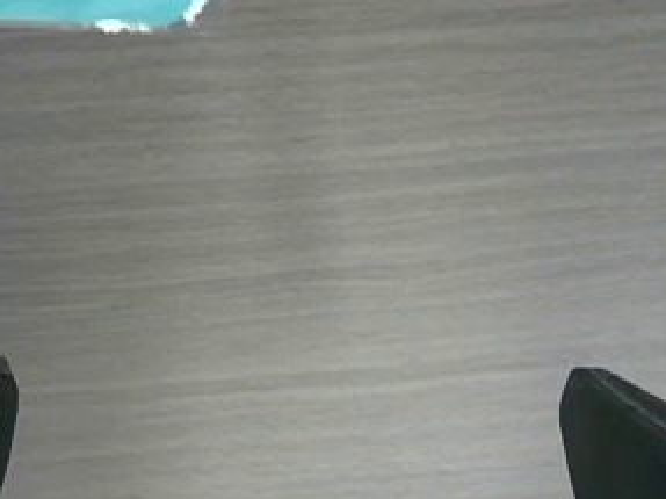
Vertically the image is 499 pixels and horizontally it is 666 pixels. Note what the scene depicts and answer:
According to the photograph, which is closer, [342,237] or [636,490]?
[636,490]

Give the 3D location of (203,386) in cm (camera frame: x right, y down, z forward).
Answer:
(-5.8, 6.1, 40.4)

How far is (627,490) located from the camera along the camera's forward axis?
120 millimetres

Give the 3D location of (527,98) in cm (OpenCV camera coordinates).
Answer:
(8.6, -6.7, 40.8)

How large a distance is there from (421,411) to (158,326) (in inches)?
4.85

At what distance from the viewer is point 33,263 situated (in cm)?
39.7

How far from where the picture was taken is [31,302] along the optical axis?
39.7 cm

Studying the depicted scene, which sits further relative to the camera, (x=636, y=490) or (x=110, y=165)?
(x=110, y=165)

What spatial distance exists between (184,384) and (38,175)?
4.39 inches

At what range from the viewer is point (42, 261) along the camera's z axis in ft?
1.30

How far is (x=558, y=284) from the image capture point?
1.352ft

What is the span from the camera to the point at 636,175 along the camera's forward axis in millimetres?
412

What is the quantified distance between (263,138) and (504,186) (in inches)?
4.30

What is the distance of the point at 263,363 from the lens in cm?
40.5

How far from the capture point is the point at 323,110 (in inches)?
15.82

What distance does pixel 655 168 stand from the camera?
0.41 meters

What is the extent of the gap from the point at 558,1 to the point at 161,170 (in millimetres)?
191

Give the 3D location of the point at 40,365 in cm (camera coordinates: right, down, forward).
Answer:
(-12.9, 5.1, 39.9)

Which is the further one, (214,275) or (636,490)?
(214,275)

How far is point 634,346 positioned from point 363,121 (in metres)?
0.16

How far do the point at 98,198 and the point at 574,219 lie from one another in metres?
0.21
